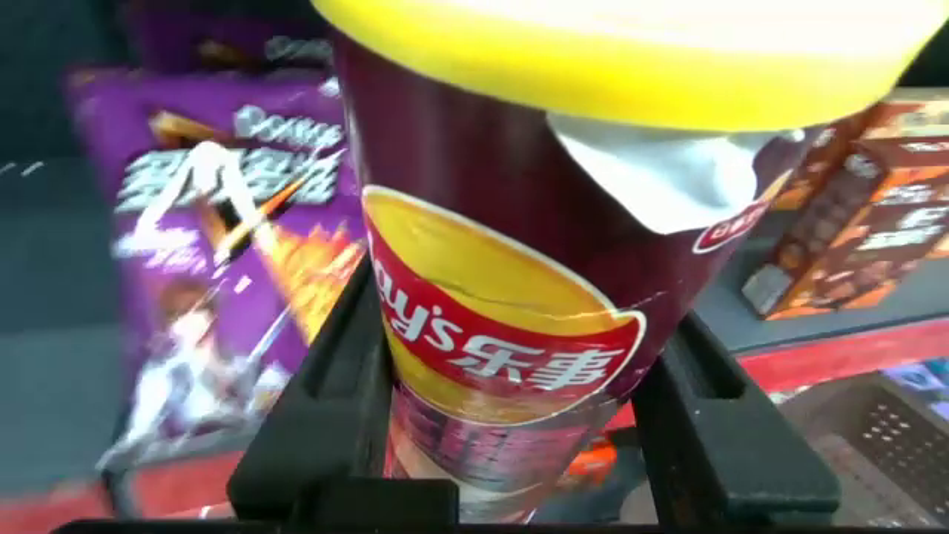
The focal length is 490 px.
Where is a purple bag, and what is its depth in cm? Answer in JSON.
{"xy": [239, 246], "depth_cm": 29.6}
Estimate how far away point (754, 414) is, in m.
0.077
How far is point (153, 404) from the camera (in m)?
0.295
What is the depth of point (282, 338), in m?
0.305
